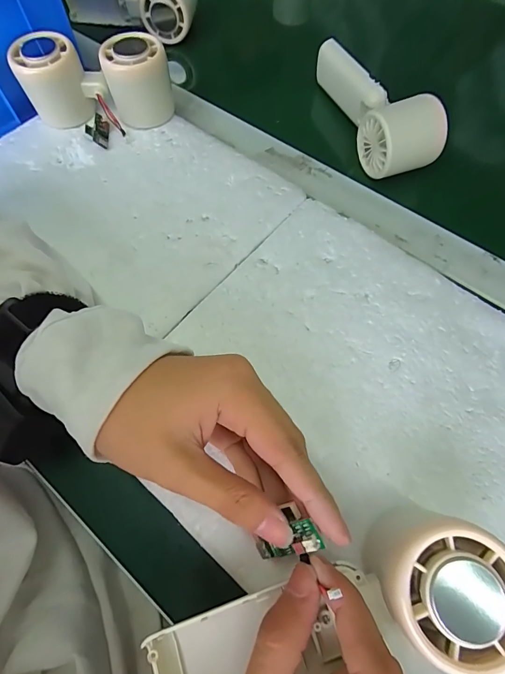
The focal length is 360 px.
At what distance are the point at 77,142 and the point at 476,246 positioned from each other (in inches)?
14.46

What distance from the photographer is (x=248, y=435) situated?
0.17m

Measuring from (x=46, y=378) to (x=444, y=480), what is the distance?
0.23 meters

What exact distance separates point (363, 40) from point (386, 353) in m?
0.77

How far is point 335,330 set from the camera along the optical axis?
258 mm

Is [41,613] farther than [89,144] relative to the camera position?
No

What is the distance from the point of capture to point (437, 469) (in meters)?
0.22

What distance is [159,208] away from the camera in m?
0.31

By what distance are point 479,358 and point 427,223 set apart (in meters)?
0.12

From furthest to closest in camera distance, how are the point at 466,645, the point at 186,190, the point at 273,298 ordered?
the point at 186,190
the point at 273,298
the point at 466,645

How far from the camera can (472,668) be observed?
0.467 ft

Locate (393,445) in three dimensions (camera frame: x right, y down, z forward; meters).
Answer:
(0.088, 0.067, 0.226)

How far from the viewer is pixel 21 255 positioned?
213 mm

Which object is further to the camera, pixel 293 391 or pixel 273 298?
pixel 273 298

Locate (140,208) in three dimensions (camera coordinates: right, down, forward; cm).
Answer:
(-9.5, -10.8, 30.7)

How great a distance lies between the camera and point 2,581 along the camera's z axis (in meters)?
0.24

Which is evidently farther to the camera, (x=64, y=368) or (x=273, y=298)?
(x=273, y=298)

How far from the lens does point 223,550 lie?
0.21 metres

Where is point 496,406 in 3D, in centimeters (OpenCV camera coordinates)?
(15.8, 4.5, 23.6)

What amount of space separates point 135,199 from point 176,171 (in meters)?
0.05

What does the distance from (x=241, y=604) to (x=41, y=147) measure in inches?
15.55

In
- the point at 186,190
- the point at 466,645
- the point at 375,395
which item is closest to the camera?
the point at 466,645

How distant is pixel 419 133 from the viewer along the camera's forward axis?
0.29 meters
